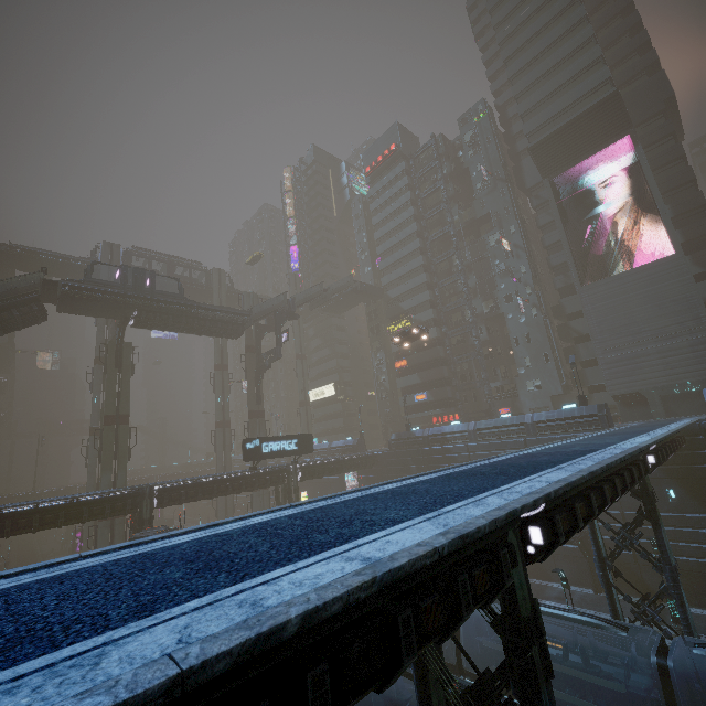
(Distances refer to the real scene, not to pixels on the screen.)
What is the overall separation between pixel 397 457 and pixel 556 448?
30.3 meters

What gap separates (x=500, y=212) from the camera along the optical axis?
49531 millimetres

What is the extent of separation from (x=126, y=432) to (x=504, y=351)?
161 feet

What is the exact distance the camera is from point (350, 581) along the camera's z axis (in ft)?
9.84

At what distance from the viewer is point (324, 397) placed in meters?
73.1

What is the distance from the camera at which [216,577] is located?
361 centimetres

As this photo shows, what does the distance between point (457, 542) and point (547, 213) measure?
52.9m

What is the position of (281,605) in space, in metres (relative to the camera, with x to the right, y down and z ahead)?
(-0.54, 1.93, 2.70)

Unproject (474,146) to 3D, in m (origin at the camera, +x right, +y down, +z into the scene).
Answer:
(18.45, -31.31, 53.44)

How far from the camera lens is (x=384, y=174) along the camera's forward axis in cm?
6372

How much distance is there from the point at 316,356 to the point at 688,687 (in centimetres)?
6877

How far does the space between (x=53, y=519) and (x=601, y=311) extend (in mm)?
52101

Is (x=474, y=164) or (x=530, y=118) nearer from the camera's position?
(x=530, y=118)

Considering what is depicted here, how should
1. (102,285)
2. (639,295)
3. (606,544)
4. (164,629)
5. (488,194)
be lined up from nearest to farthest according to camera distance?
(164,629) < (606,544) < (102,285) < (639,295) < (488,194)

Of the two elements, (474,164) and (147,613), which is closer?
(147,613)

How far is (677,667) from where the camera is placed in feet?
40.7

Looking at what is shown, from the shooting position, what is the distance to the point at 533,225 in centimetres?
5747

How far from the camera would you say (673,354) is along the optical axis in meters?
33.8

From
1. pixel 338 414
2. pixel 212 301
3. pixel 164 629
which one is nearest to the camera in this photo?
pixel 164 629

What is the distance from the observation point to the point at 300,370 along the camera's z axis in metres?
66.6

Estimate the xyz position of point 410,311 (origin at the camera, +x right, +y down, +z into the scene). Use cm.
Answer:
(928, -663, 5656)

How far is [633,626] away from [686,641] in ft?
7.61
